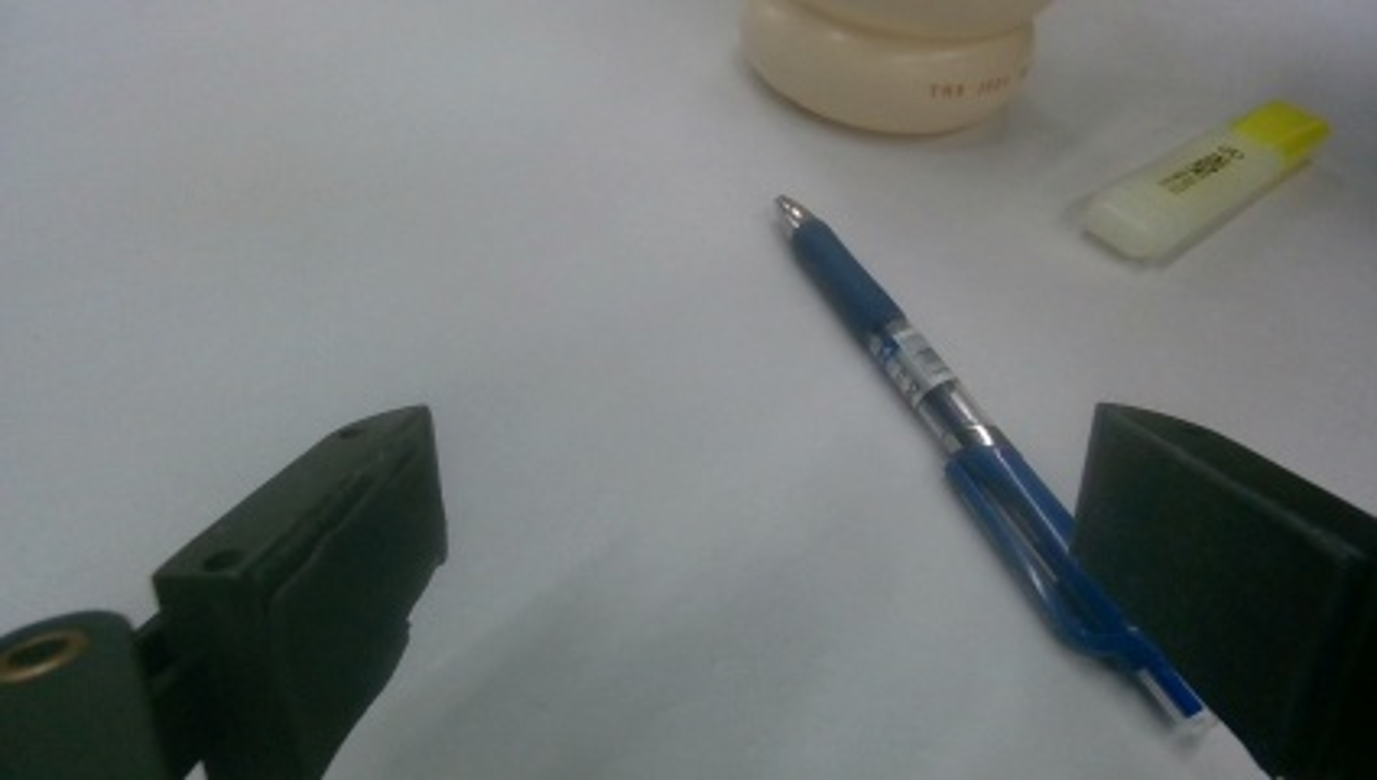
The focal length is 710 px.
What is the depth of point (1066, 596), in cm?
13.1
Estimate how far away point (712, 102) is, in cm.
24.2
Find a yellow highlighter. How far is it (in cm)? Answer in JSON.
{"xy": [1183, 193], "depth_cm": 20.6}
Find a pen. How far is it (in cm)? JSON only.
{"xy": [1014, 508], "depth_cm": 14.0}
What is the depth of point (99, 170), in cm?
19.3
